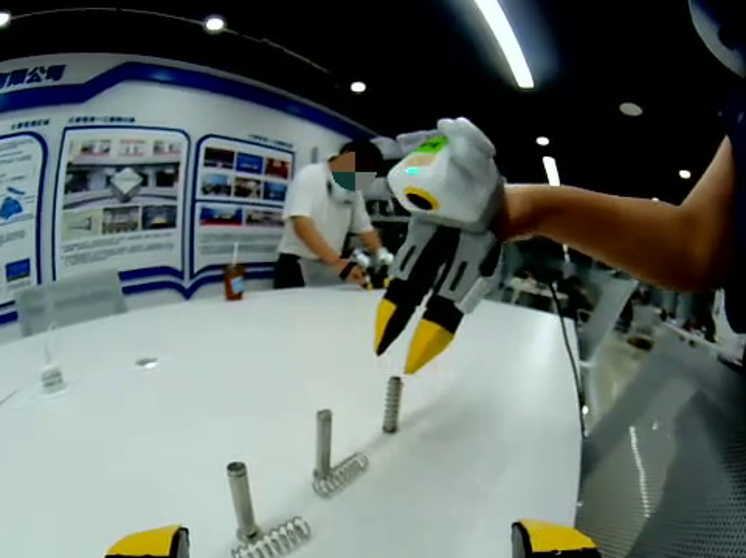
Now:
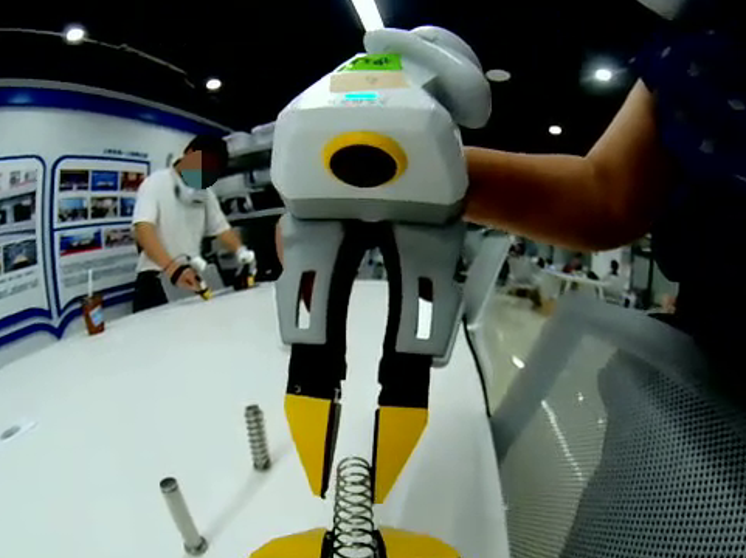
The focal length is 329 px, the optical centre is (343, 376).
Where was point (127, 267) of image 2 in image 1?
[267, 247]
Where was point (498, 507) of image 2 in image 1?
[574, 503]
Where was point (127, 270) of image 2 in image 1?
[267, 250]
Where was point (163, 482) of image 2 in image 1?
[320, 412]
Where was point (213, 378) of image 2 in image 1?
[351, 356]
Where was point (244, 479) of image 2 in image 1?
[373, 435]
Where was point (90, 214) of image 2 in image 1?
[233, 192]
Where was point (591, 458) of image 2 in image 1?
[657, 478]
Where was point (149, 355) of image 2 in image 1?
[290, 327]
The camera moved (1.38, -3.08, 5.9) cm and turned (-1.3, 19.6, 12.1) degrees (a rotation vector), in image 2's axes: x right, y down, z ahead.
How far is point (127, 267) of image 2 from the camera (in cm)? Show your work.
Match in image 1: (267, 247)
Lens distortion: too large to triangulate
Estimated depth ≈ 210.6 cm
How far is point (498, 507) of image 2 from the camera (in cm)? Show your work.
Match in image 1: (574, 503)
Lens distortion: too large to triangulate
Estimated depth ≈ 21.6 cm
